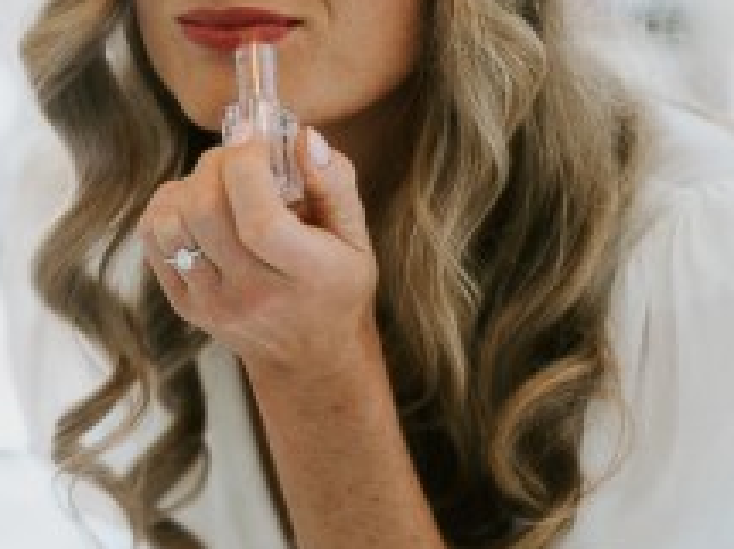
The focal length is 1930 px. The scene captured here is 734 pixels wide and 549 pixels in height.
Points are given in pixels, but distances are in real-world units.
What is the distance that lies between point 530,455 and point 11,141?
0.88 ft

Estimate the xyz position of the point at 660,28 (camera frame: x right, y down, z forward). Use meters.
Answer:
(0.12, -0.10, 0.83)

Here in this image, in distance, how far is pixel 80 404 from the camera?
87cm

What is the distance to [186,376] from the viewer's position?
88cm

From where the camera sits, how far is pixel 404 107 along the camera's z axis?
30.8 inches

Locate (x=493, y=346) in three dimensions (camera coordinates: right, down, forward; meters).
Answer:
(0.05, 0.03, 0.82)

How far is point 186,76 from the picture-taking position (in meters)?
0.78

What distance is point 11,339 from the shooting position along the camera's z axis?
891 millimetres

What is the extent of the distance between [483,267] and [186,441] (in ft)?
0.56

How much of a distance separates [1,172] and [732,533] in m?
0.35

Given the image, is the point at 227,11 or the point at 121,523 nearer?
the point at 227,11

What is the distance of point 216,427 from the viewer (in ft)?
2.92

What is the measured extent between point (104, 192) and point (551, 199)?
7.5 inches

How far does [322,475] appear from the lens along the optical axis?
0.78 metres

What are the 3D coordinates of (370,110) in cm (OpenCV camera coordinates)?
(0, -7, 78)

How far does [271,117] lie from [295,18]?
43 mm

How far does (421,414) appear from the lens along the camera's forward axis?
0.83m

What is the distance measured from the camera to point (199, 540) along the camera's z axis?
90 centimetres

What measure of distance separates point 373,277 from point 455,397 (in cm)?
9
